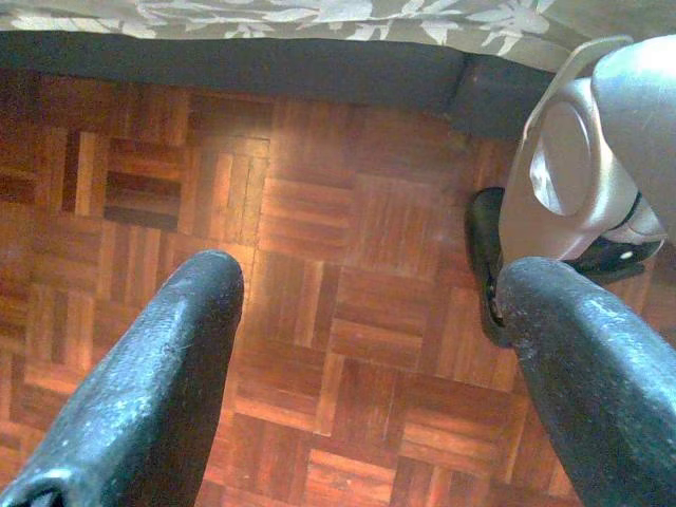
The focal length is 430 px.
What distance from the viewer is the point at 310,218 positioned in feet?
2.046

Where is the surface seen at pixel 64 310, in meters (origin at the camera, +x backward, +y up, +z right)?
(-0.708, -0.097, -0.457)

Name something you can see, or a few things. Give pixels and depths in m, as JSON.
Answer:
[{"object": "wooden floor", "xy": [318, 211], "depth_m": 0.620}]

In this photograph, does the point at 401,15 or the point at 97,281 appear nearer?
the point at 401,15

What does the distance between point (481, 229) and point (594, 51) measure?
33.8cm

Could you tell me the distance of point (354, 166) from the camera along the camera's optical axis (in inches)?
23.74

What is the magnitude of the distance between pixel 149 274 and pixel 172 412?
0.674m

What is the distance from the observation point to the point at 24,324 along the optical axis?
72.8 centimetres

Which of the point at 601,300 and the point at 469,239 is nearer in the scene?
the point at 601,300

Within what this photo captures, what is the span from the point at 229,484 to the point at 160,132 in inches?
22.55

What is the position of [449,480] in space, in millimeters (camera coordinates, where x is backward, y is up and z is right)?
(-622, -336, 163)

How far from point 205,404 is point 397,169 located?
54.9cm

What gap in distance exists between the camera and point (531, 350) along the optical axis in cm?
8.7

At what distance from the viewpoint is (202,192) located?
64.7 centimetres

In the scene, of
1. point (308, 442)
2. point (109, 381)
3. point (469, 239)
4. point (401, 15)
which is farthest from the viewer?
point (308, 442)

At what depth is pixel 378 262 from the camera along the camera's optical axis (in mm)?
613

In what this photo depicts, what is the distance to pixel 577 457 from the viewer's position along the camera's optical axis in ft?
0.231

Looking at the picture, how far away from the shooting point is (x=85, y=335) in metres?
0.706
